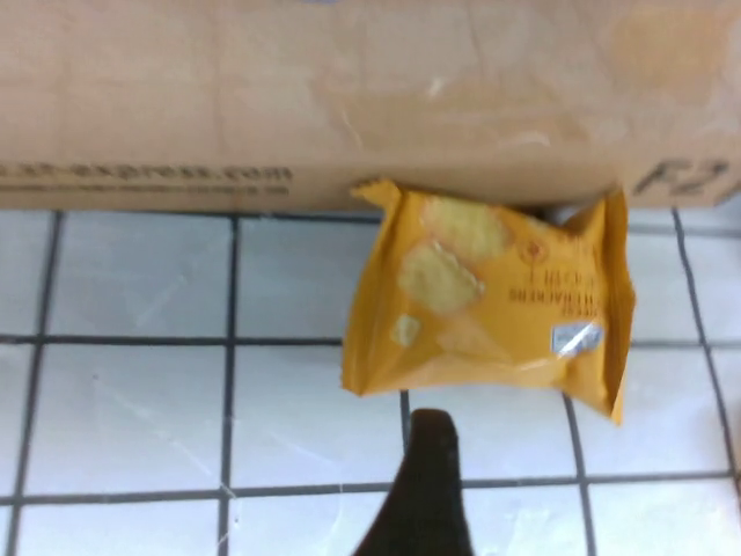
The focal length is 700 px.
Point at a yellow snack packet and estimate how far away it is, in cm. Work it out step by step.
Pixel: (497, 295)
Edges: (356, 289), (633, 308)
Apparent span = sqrt((633 - 356)**2 + (308 - 289)**2) = 278 px
Real span ~ 7.8 cm
Depth = focal length * real span / apparent span = 700 * 7.8 / 278 = 19.6 cm
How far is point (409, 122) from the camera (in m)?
0.164
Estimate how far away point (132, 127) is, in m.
0.160
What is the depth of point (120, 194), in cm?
19.4
